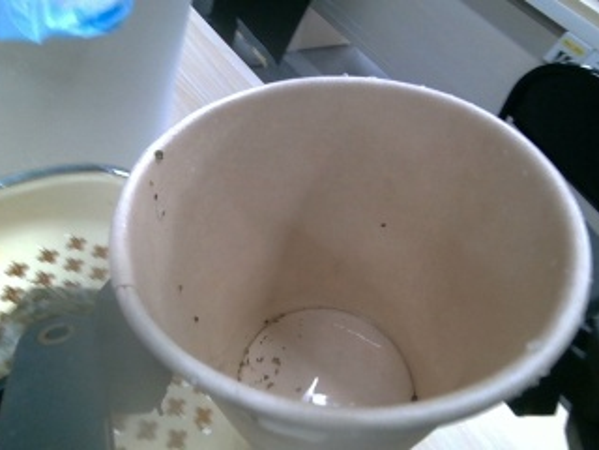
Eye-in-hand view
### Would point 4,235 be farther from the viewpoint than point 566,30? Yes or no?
no

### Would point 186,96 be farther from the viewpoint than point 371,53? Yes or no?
no

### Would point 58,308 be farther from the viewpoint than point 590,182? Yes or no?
no

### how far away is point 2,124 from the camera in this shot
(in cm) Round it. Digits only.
19

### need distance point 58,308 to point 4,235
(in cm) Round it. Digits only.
4

